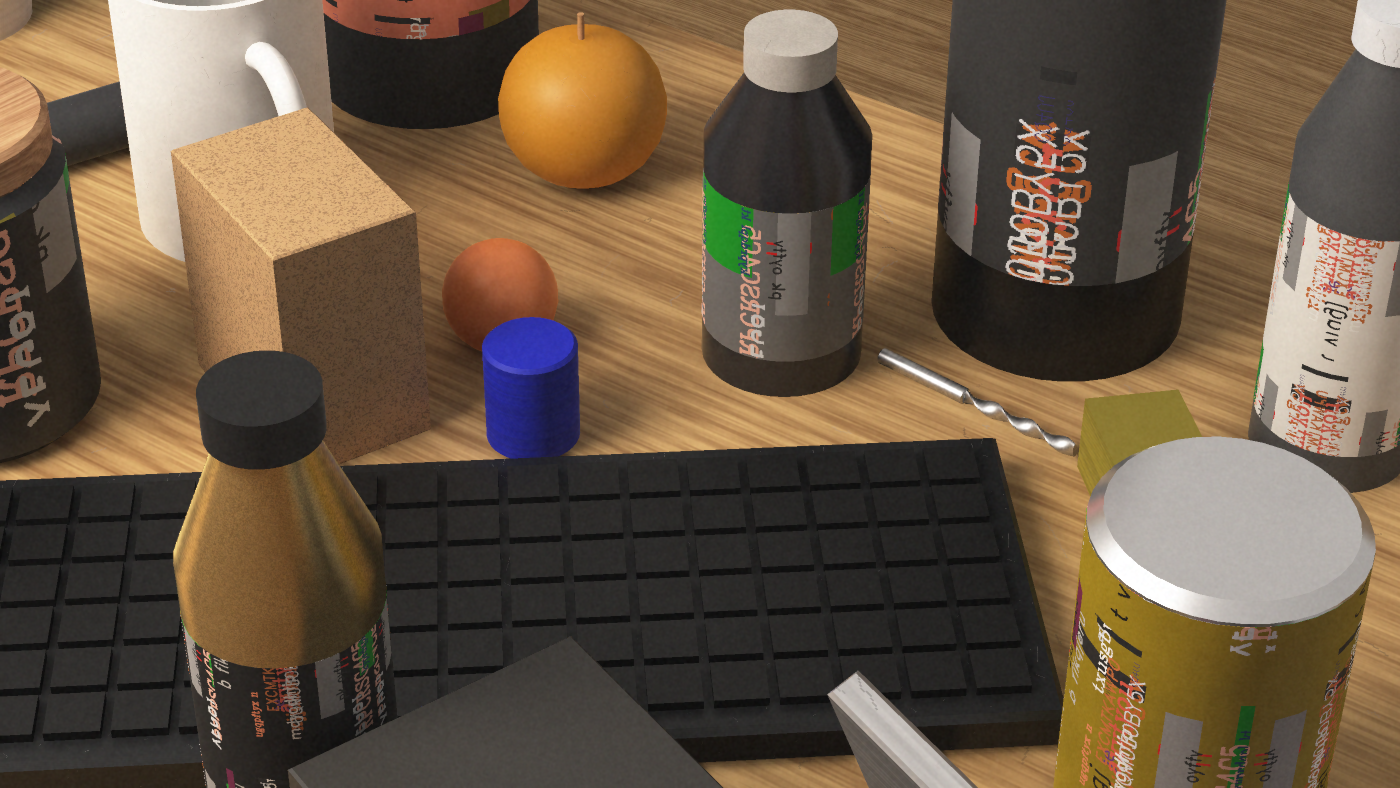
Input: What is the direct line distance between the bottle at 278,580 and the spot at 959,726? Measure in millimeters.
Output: Approx. 220 mm.
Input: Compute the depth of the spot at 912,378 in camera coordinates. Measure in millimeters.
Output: Approx. 925 mm.
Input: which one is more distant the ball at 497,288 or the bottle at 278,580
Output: The ball.
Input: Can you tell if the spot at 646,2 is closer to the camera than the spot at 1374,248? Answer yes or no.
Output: No.
